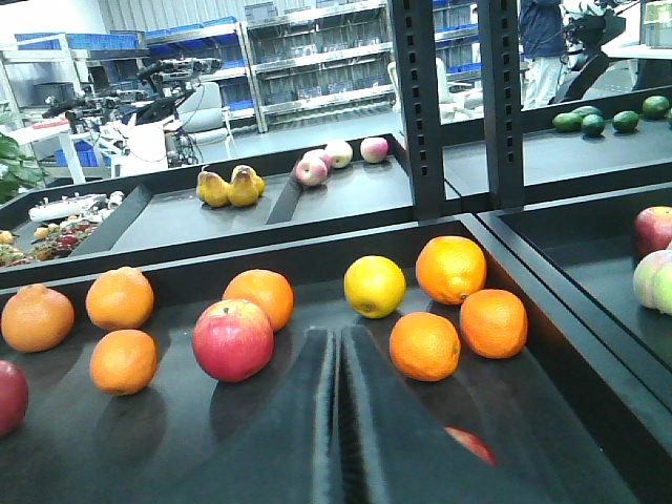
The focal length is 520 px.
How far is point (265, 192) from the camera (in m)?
1.445
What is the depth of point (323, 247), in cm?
84.2
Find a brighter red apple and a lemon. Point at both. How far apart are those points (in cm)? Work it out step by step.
Brighter red apple: at (232, 341), depth ≈ 59.4 cm
Lemon: at (374, 282), depth ≈ 68.2 cm
Difference across the image ≈ 17.9 cm
Depth difference = 68.2 - 59.4 = 8.8 cm
Distance = √(difference across the image² + depth difference²) = √(17.9² + 8.8²) = 19.9 cm
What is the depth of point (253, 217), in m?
1.249
